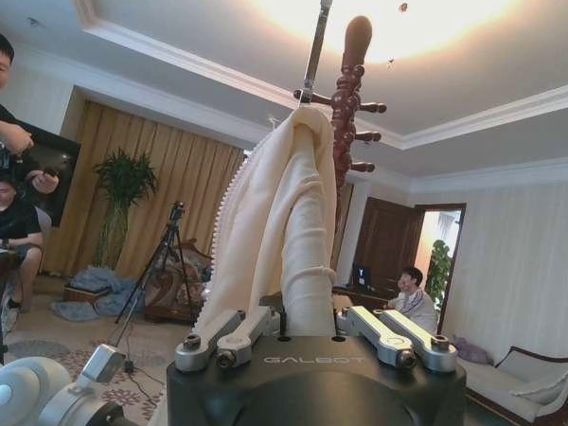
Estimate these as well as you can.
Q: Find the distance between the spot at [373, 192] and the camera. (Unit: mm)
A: Approx. 5092 millimeters
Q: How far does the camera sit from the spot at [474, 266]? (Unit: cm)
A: Approx. 407.2 centimeters
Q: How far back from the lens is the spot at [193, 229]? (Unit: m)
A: Approx. 4.553 meters
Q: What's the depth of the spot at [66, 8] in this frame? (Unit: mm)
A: Approx. 2712 millimeters
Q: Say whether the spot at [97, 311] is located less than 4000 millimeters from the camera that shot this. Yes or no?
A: Yes
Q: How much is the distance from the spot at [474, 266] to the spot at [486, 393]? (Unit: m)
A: Approx. 1.577 meters
